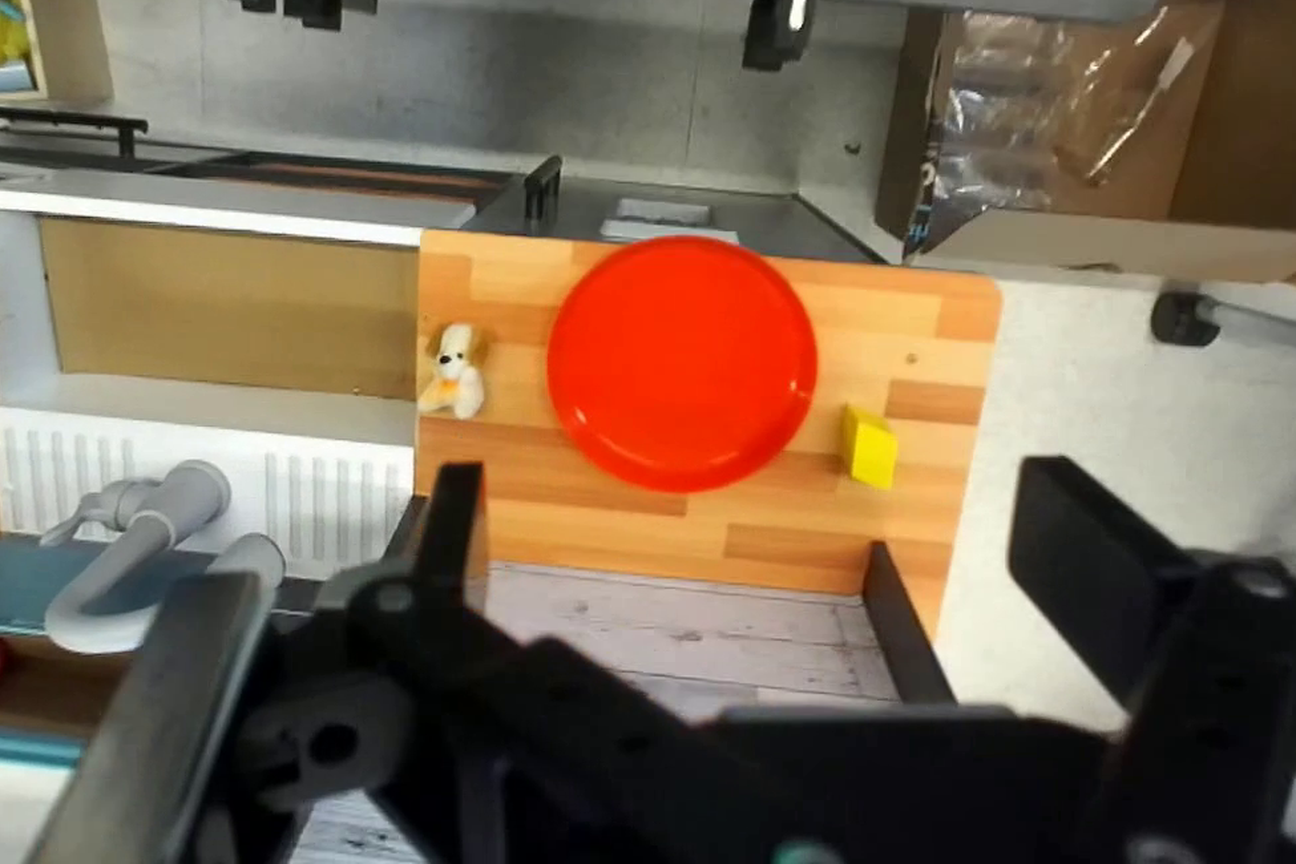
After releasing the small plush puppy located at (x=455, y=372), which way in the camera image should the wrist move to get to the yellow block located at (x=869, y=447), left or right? right
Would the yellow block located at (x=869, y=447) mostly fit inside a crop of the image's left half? no
